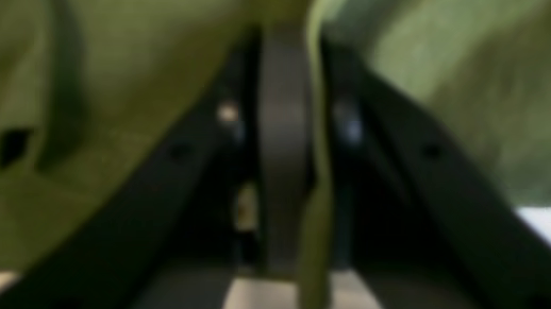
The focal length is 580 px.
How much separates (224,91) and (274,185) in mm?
17

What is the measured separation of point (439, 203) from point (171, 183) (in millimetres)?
35

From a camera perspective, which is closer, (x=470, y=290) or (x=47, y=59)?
(x=470, y=290)

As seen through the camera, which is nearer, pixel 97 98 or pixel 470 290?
pixel 470 290

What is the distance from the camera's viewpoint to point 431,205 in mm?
73

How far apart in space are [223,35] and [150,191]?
51mm

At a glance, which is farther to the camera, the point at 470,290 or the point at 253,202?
the point at 253,202

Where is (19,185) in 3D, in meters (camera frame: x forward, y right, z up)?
(0.123, -0.052, -0.006)

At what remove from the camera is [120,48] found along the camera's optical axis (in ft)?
0.398

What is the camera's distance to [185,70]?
0.394ft

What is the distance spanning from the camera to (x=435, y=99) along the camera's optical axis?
111 mm

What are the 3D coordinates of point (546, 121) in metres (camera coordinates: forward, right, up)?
(0.105, 0.050, 0.006)

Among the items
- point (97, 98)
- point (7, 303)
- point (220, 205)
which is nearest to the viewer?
point (7, 303)

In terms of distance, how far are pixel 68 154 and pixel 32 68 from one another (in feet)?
0.063

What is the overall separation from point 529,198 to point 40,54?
0.101 metres

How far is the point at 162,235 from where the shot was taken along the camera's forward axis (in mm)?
70

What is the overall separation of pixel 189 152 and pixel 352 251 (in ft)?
0.116

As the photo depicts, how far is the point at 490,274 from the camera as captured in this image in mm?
63

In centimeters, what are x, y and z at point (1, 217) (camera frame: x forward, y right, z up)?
(12.3, -5.5, -1.2)

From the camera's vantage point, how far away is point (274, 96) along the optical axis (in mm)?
93

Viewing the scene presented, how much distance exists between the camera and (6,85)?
0.405 feet

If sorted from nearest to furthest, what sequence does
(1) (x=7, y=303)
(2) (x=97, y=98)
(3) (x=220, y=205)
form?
(1) (x=7, y=303)
(3) (x=220, y=205)
(2) (x=97, y=98)

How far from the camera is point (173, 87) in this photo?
12.1 centimetres
